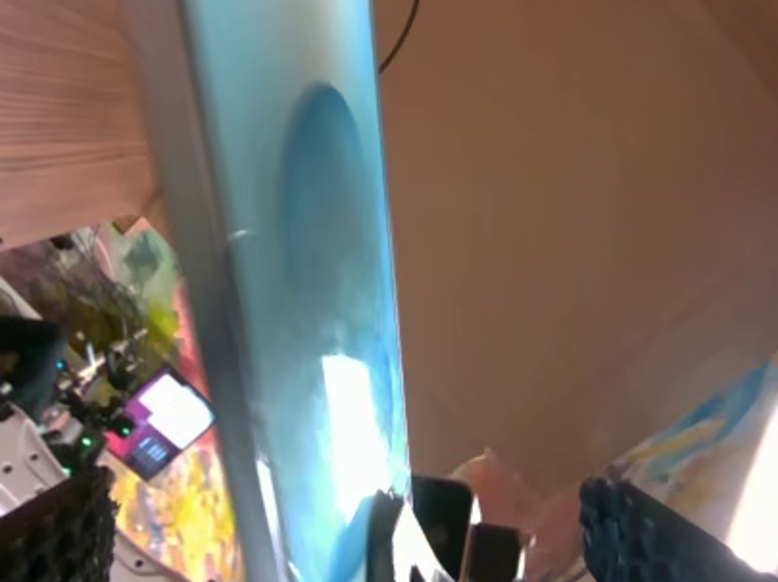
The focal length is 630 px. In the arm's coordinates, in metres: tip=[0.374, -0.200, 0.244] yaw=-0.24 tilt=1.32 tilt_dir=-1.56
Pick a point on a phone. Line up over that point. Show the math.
Phone: pixel (294, 267)
Going straight down, the gripper lands at: (297, 447)
Offset right in the picture ≈ 0.019 m
Offset up in the picture ≈ -0.001 m
Picture right, in the arm's axes = (cos(yaw), sin(yaw)) = (cos(-0.24), sin(-0.24)) = (0.971, -0.238)
Picture up, in the arm's axes = (-sin(yaw), cos(yaw)) = (0.238, 0.971)
Move = offset right × picture right + offset up × picture up = 0.019 × (0.971, -0.238) + (-0.001) × (0.238, 0.971) = (0.018, -0.005) m
Goal = tip + move = (0.374, -0.200) + (0.018, -0.005) = (0.392, -0.205) m
Length of the move = √(0.018² + (-0.005)²) = 0.019 m
Lined up to begin with (within 0.02 m)? 0.019 < 0.02, so yes
